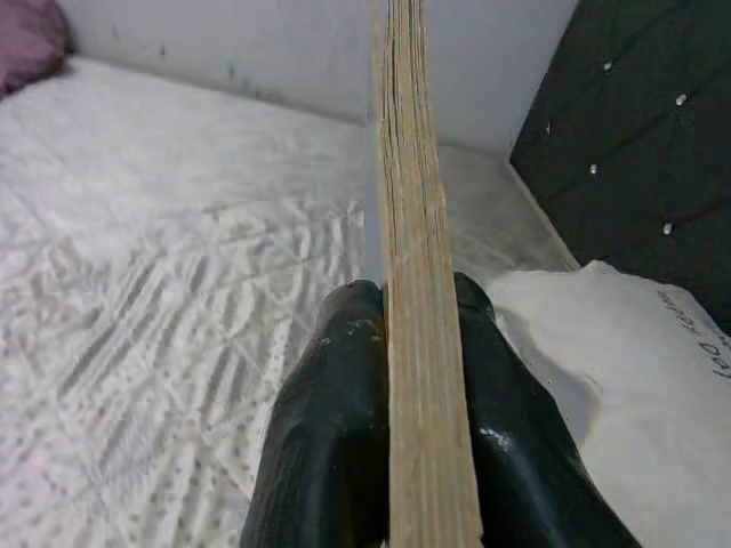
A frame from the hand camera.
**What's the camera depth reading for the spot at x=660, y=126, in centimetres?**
83.1

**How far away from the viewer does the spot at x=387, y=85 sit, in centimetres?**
10.0

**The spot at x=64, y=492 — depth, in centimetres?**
41.6

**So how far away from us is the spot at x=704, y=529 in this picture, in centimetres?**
37.8

